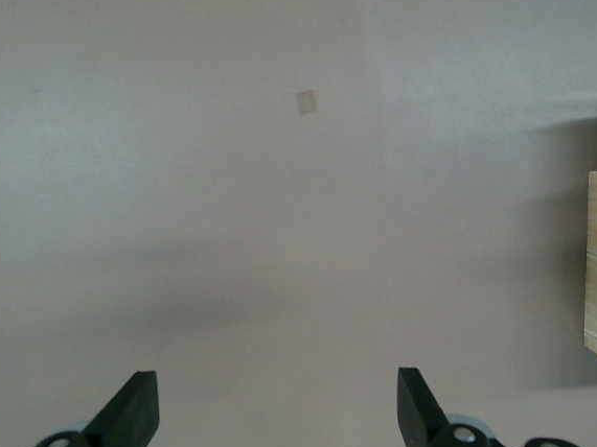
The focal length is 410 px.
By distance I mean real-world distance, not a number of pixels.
[request] Checking: how far is point [569, 335] from point [262, 293]? No need to be exact. Reply in plain English.
[reply] My estimate is 453 millimeters.
[request] For this image, is point [432, 373] less than 1000 millimeters away from the camera? (yes/no)
[reply] yes
[request] Guess how far point [262, 293] is from the lens. No need to be exact. Reply in plain English.
[reply] Estimated at 591 millimeters.
[request] From where this photo was taken, how far away is point [505, 136]? No need to be exact. Reply in plain English.
[reply] It's about 544 millimeters away.
[request] What's the range from the camera to point [10, 331]? No need to be exact. Reply in plain English.
[reply] The depth is 616 millimeters.
